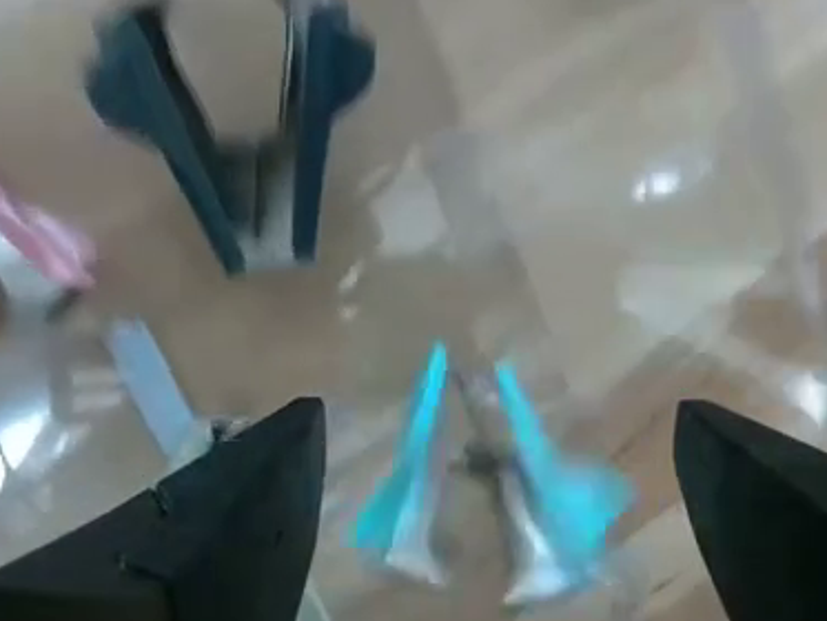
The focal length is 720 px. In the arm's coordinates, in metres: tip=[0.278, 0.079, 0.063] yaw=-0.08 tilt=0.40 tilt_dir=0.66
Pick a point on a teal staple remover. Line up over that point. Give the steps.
Teal staple remover: pixel (486, 469)
Where the gripper would land: (397, 376)
Gap right in the image: about 0.023 m
Gap up in the image: about -0.024 m
Image right, in the arm's axes = (cos(yaw), sin(yaw)) = (cos(-0.08), sin(-0.08)) = (0.997, -0.080)
Image up, in the arm's axes = (-sin(yaw), cos(yaw)) = (0.080, 0.997)
Move = gap right * image right + gap up * image up = 0.023 * (0.997, -0.080) + (-0.024) * (0.080, 0.997) = (0.021, -0.026) m
New position = tip + move = (0.278, 0.079) + (0.021, -0.026) = (0.299, 0.053) m
Length of the move = sqrt(0.021^2 + (-0.026)^2) = 0.033 m
Already lined up (within 0.02 m)? 0.033 >= 0.02, so no
